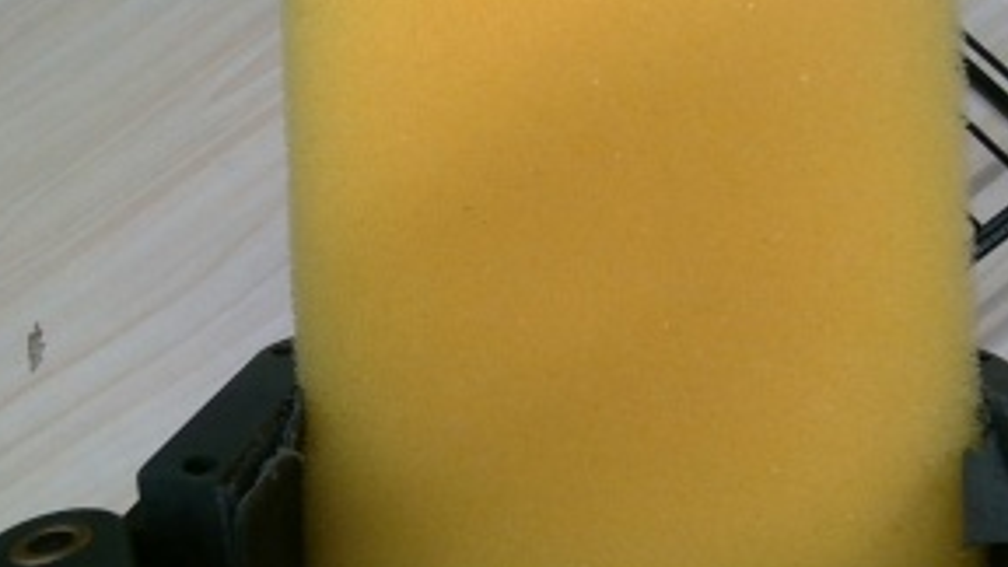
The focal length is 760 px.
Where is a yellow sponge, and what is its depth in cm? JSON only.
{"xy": [631, 225], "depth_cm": 7.7}
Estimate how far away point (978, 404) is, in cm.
7.9
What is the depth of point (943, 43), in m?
0.079
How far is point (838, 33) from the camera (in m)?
0.077
